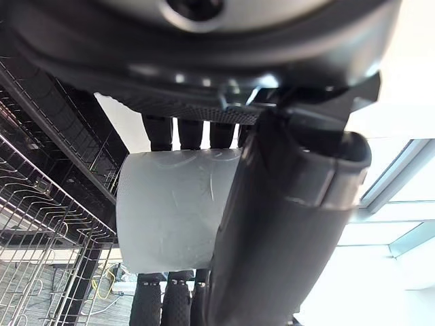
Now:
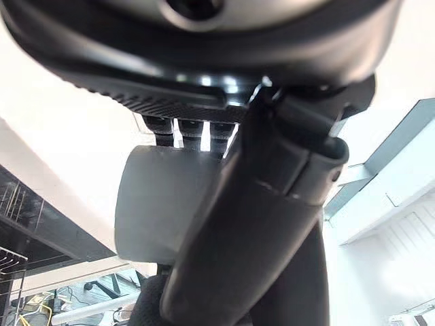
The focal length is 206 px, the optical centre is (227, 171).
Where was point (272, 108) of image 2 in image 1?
on the gripper
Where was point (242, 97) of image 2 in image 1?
on the gripper
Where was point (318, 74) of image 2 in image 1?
on the gripper
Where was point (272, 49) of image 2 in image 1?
on the gripper
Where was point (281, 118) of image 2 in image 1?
on the gripper
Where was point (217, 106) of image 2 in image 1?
on the gripper
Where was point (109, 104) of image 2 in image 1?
hidden
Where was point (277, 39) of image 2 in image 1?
on the gripper
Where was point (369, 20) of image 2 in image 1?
on the gripper
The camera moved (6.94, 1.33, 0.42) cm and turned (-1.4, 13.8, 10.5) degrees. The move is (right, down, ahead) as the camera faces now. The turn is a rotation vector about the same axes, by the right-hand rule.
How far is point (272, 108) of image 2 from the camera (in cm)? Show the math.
In image 1: it moves with the camera, so can't triangulate
Depth ≈ 5.6 cm
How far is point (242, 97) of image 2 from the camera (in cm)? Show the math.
In image 1: it moves with the camera, so can't triangulate
Depth ≈ 5.9 cm
